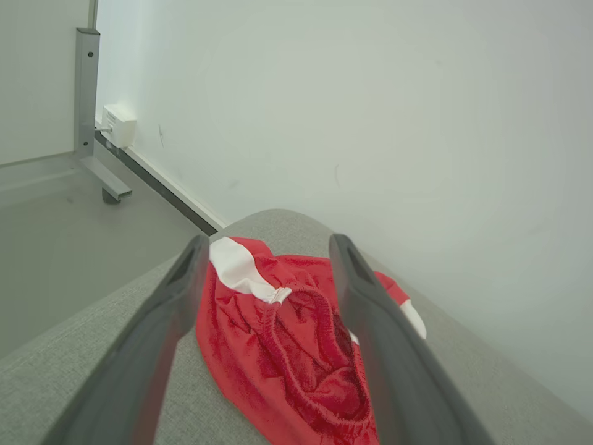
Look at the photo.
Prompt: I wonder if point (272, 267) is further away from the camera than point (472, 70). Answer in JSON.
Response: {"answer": false}

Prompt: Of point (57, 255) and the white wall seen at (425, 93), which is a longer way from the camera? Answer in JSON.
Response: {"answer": "point (57, 255)"}

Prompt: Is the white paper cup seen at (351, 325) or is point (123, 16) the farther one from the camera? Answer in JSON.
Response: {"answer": null}

